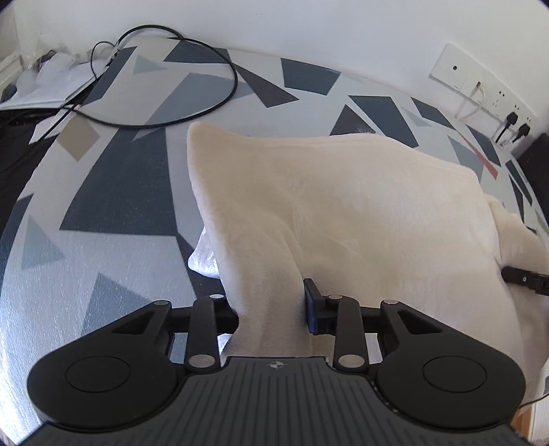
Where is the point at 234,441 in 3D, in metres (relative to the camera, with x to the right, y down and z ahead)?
(-0.008, 0.041, 0.036)

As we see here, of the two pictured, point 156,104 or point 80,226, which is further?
point 156,104

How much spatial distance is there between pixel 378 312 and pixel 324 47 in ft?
1.482

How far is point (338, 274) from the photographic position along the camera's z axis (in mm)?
166

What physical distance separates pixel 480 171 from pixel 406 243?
338 mm

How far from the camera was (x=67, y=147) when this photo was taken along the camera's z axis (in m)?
0.205

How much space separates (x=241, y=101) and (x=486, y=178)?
0.444 meters

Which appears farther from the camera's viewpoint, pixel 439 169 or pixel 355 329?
pixel 439 169

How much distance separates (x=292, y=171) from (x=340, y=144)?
63 millimetres

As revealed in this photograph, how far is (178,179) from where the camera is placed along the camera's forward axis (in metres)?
0.212

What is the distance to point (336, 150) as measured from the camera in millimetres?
219

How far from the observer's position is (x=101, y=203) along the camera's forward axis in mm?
183

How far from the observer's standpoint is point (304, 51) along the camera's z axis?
1.242 feet

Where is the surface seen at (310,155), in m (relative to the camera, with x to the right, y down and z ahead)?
(0.029, -0.060, 0.210)

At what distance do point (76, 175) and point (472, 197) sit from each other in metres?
0.430

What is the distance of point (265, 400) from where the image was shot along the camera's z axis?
0.048 metres

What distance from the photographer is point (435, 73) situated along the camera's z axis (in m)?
0.378

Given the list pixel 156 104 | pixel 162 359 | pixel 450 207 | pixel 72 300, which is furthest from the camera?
pixel 156 104

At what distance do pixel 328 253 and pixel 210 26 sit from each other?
42.5cm

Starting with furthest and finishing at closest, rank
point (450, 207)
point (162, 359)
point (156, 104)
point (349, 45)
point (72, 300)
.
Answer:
point (349, 45), point (156, 104), point (450, 207), point (72, 300), point (162, 359)

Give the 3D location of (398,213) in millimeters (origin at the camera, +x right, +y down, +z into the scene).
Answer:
(106, -11, 204)

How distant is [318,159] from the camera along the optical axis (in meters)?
0.209
